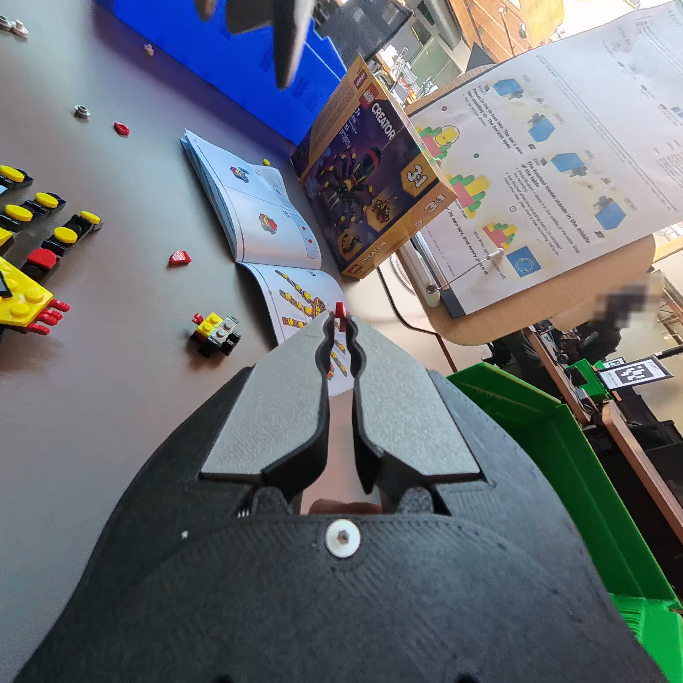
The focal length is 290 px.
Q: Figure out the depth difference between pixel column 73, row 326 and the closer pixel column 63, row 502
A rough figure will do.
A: 3 centimeters
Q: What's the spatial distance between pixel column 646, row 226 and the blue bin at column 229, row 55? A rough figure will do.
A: 49 centimeters
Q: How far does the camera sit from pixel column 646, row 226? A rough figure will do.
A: 30 centimeters
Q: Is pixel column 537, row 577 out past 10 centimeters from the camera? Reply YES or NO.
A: NO
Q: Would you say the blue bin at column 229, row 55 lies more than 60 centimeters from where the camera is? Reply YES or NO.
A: NO
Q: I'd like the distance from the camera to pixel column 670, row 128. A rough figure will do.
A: 33 centimeters
